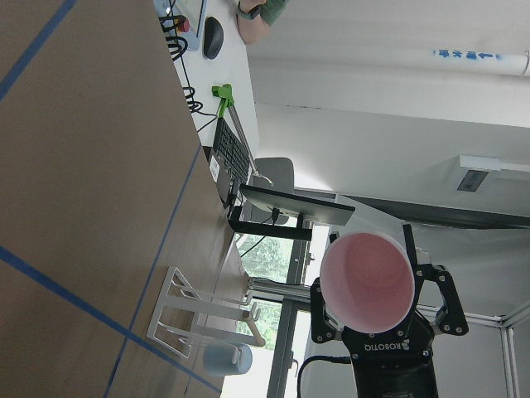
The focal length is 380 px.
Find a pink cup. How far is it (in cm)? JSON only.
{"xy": [367, 278], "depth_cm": 41.2}
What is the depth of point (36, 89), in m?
0.370
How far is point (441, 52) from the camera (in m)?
2.249
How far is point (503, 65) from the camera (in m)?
2.208
